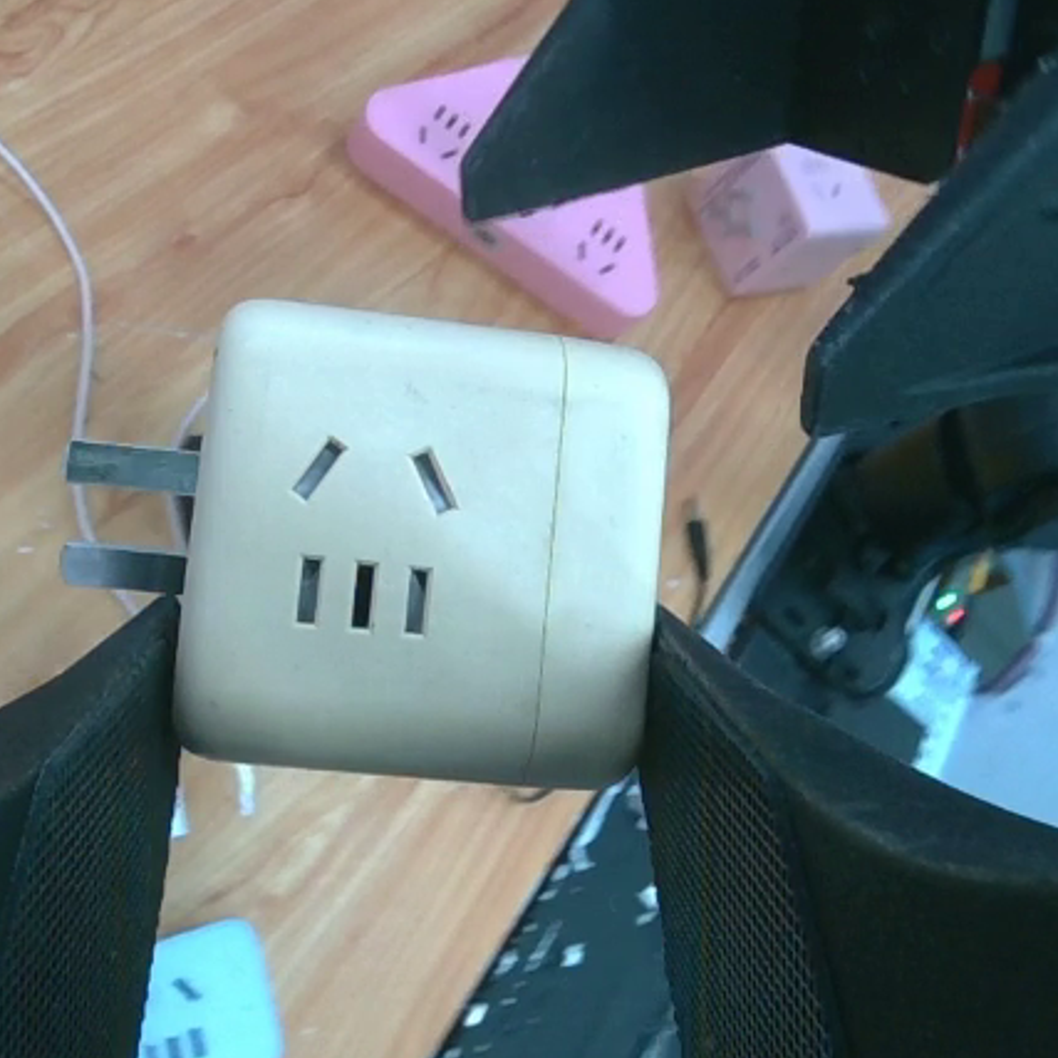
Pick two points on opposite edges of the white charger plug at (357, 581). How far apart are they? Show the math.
Real span ≈ 5.4 cm
Endpoints: (341, 768), (382, 316)
Apparent span = √((382 − 341)² + (768 − 316)²) = 454 px
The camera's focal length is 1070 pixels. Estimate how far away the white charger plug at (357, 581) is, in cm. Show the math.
Depth = focal length × real span / apparent span = 1070 × 5.4 / 454 = 12.7 cm
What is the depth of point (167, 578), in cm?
14.7
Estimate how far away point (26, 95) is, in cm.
41.5
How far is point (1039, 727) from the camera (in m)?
0.518
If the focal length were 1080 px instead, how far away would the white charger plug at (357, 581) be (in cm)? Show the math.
Depth = focal length × real span / apparent span = 1080 × 5.4 / 454 = 12.8 cm
